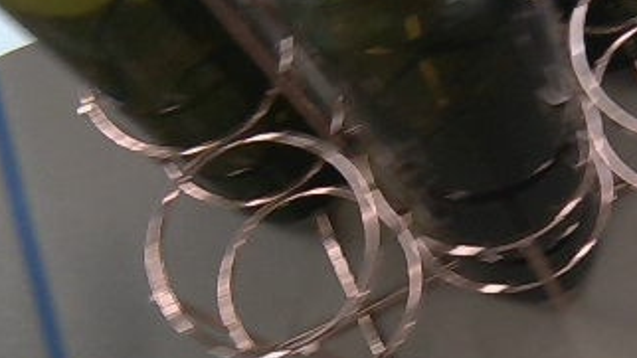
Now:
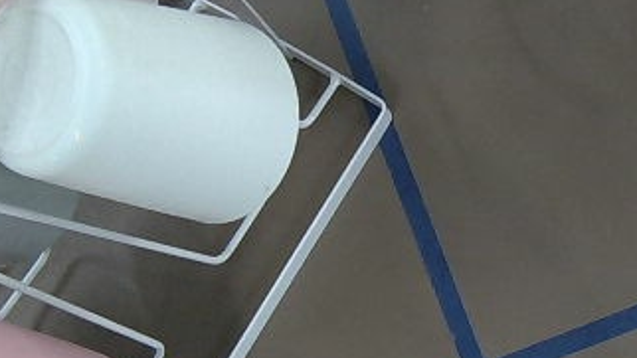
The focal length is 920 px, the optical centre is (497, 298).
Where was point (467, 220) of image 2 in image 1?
out of view
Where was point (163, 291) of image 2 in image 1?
out of view
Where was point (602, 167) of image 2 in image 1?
out of view
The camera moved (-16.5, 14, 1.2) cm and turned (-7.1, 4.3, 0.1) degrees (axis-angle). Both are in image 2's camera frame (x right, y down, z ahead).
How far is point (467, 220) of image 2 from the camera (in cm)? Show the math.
Match in image 1: out of view, so can't triangulate
Depth ≈ 41.0 cm
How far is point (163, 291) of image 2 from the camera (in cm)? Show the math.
Match in image 1: out of view, so can't triangulate
Depth ≈ 41.9 cm
